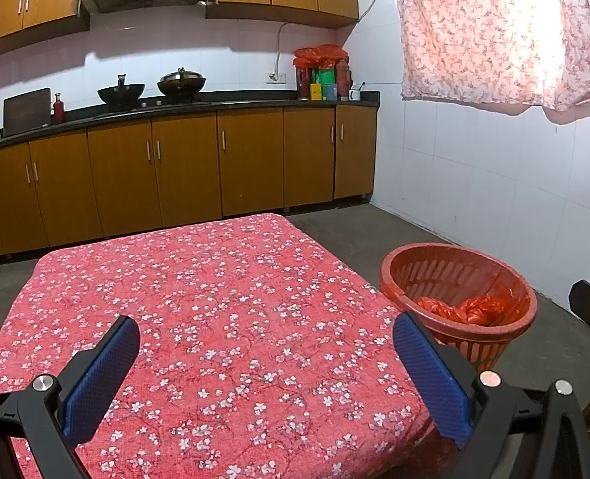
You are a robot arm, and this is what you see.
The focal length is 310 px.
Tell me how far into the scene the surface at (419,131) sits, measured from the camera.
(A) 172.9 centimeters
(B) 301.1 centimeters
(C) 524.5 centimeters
A
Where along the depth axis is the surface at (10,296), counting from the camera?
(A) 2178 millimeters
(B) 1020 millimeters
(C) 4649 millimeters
B
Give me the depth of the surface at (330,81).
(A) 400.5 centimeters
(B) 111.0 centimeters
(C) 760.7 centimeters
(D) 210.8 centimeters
D
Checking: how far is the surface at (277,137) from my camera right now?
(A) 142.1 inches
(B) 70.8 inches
B
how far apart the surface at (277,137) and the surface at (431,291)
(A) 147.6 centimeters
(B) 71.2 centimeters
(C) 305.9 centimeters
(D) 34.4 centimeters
A
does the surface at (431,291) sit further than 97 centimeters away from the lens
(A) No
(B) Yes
A
